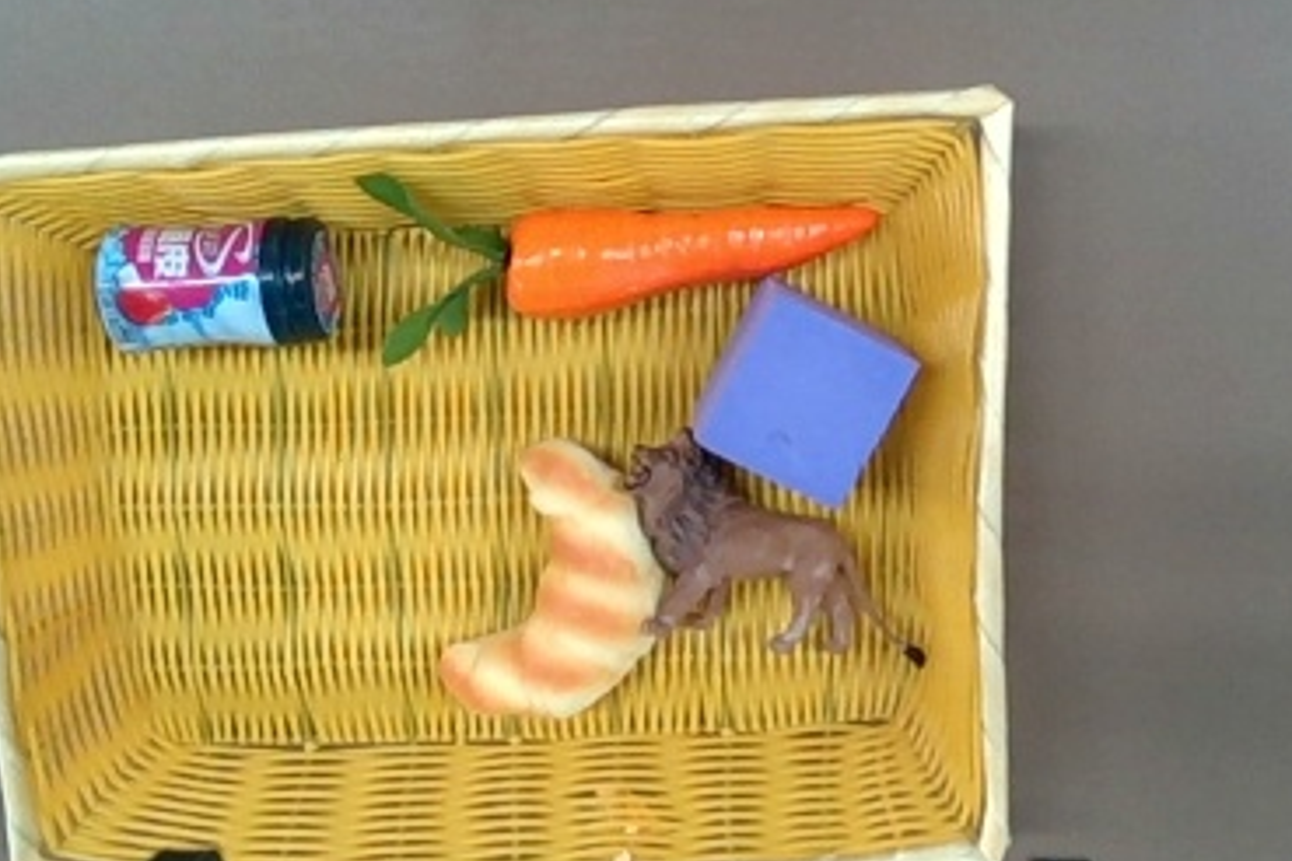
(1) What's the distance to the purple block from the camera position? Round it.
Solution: 48 cm
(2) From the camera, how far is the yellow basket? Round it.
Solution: 56 cm
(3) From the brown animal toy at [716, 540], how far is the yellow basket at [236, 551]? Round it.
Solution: 20 cm
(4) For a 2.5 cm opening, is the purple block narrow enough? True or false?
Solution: false
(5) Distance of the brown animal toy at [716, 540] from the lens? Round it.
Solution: 52 cm
